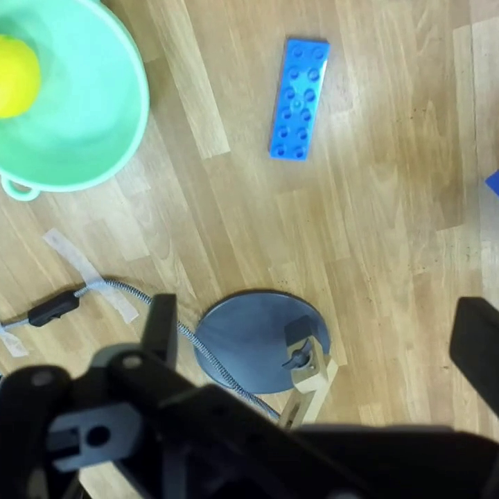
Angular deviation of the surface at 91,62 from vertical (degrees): 87 deg
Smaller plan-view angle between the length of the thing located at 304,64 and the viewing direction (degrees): 9 deg
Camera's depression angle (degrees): 57 deg
